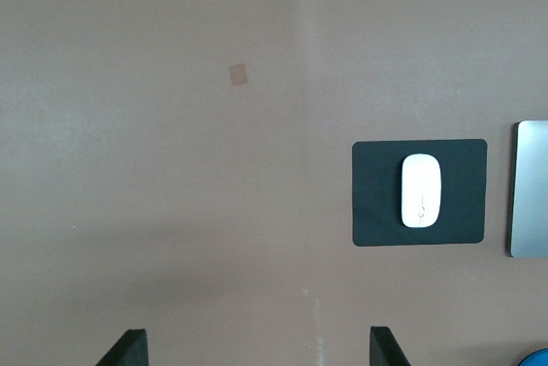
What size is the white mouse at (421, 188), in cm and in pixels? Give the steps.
Actual span ~ 11.3 cm
Edge pixels: (421, 153), (421, 227)
Apparent span = 227 - 153 = 74 px
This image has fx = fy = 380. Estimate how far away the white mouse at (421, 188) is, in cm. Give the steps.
Depth = focal length * actual span / apparent span = 380 * 11.3 / 74 = 58.0 cm
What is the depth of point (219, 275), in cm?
59.2
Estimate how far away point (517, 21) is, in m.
0.541
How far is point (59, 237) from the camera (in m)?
0.583
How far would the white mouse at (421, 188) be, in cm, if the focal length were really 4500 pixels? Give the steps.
Depth = focal length * actual span / apparent span = 4500 * 11.3 / 74 = 687.2 cm
